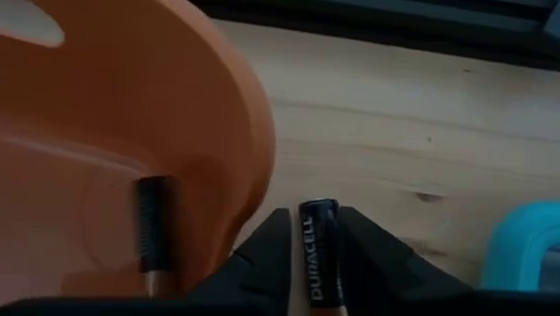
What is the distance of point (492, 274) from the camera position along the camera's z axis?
0.358 feet

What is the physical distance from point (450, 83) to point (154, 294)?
0.14 meters

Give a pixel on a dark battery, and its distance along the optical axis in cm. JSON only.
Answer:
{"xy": [318, 255], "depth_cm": 11.4}

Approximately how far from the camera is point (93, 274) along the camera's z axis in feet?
0.35

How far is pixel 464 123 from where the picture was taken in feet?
0.46

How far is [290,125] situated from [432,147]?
0.06m

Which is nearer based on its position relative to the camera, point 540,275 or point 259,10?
point 540,275

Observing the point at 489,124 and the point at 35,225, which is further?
the point at 489,124

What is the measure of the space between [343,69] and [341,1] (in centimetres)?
2.6

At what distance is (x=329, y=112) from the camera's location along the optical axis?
0.452 ft

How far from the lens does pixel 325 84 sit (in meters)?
0.14

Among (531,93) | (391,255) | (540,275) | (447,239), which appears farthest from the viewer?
(531,93)

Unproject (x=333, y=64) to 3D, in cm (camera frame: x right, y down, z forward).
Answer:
(2.2, -3.8, 14.5)

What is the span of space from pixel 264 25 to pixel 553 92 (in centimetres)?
12.4

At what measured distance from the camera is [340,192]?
0.13 m

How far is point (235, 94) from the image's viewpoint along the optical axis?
0.275 feet

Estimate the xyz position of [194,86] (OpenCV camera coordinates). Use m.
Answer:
(-0.022, -0.018, 0.091)

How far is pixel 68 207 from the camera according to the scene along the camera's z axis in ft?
0.36
